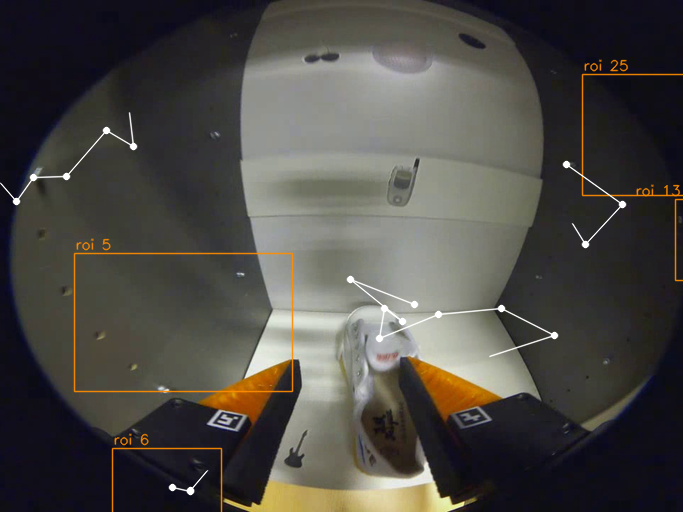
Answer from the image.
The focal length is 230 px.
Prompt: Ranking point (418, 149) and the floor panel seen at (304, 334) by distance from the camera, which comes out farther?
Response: the floor panel seen at (304, 334)

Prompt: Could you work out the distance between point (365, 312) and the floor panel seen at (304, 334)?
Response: about 8.8 cm

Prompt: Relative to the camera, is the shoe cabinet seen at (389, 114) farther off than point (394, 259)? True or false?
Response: false

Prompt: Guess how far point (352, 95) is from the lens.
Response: about 18.3 cm

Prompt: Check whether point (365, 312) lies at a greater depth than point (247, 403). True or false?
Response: true

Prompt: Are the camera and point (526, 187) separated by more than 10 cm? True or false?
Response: true

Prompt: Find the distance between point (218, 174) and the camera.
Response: about 18.8 cm

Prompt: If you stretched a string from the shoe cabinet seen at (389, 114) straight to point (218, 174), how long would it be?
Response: about 18.0 cm

